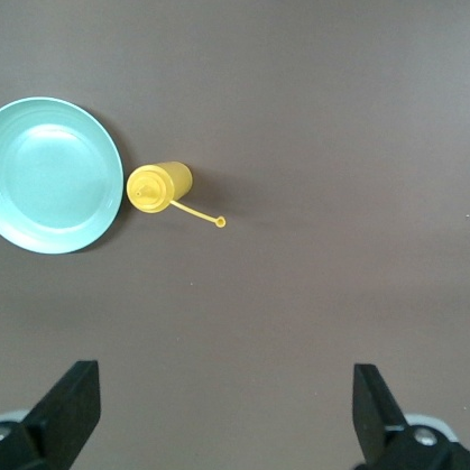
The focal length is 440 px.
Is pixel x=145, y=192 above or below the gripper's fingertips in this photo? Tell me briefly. Pixel x=145, y=192 appears above the gripper's fingertips in the photo.
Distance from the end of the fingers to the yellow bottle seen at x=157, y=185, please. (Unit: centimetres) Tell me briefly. It measures 28.4 centimeters.
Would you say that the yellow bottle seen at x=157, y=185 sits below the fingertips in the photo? No.
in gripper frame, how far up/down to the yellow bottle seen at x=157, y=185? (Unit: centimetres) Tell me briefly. Shift 5.8 centimeters up.
